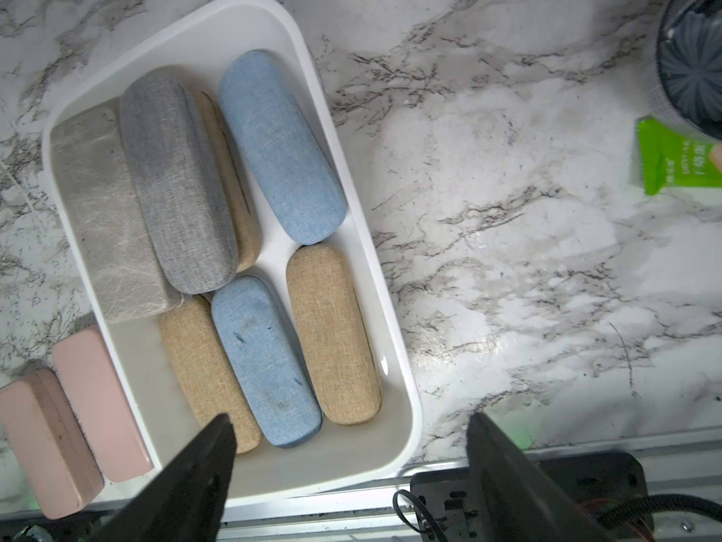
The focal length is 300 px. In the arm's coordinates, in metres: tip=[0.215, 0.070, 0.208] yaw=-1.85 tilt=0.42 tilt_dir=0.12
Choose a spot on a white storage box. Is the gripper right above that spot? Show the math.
White storage box: at (348, 456)
Spot straight below the gripper: (384, 325)
Error right in the image ≈ -0.031 m
Error up in the image ≈ -0.115 m
Image right, in the arm's axes = (cos(yaw), sin(yaw)) = (cos(-1.85), sin(-1.85)) = (-0.276, -0.961)
Image up, in the arm's axes = (-sin(yaw), cos(yaw)) = (0.961, -0.276)
Move = error right × image right + error up × image up = -0.031 × (-0.276, -0.961) + (-0.115) × (0.961, -0.276) = (-0.102, 0.062) m
New position = tip + move = (0.215, 0.070) + (-0.102, 0.062) = (0.113, 0.132) m
Length of the move = √((-0.102)² + 0.062²) = 0.119 m
Lined up (within 0.02 m)? 0.119 ≥ 0.02, so no
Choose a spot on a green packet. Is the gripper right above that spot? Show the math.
Green packet: at (678, 161)
Spot straight below the gripper: (384, 325)
Error right in the image ≈ 0.214 m
Error up in the image ≈ 0.116 m
Image right, in the arm's axes = (cos(yaw), sin(yaw)) = (cos(-1.85), sin(-1.85)) = (-0.276, -0.961)
Image up, in the arm's axes = (-sin(yaw), cos(yaw)) = (0.961, -0.276)
Move = error right × image right + error up × image up = 0.214 × (-0.276, -0.961) + 0.116 × (0.961, -0.276) = (0.052, -0.238) m
New position = tip + move = (0.215, 0.070) + (0.052, -0.238) = (0.267, -0.168) m
Length of the move = √(0.052² + (-0.238)²) = 0.244 m
Lined up (within 0.02 m)? 0.244 ≥ 0.02, so no
